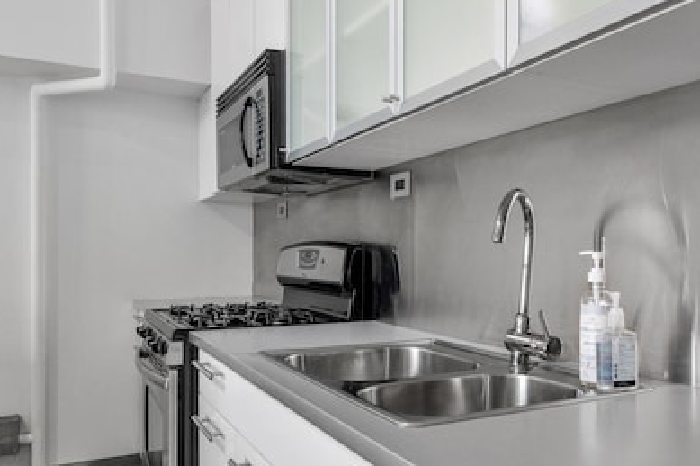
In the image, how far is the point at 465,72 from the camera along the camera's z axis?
1.19 metres

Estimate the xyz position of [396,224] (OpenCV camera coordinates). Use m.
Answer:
(0.16, -0.03, 2.18)

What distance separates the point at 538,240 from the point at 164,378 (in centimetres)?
130

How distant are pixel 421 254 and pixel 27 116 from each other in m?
2.28

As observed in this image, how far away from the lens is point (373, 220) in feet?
7.67

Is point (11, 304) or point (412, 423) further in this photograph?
point (11, 304)

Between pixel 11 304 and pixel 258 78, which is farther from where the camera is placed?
pixel 11 304

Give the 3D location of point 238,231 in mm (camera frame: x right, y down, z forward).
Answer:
(-618, -12, 3684)

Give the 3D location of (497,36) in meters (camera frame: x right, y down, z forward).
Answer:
(0.26, -0.34, 1.10)

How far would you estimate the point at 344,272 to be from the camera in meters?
2.24

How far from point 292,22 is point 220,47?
99 centimetres

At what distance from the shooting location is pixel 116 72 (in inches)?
122

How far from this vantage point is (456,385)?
4.41ft

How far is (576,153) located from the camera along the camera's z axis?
1401 millimetres

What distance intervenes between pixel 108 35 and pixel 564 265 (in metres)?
2.49

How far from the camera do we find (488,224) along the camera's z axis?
1.71m

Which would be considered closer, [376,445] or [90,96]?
[376,445]

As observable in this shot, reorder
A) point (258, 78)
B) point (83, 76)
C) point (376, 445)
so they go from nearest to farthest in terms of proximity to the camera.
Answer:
point (376, 445), point (258, 78), point (83, 76)

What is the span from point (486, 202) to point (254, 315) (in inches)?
40.6

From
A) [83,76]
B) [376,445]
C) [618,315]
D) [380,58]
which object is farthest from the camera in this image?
[83,76]

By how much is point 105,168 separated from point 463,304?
232 cm

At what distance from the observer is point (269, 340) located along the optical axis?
1.82m

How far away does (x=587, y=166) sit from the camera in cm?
137
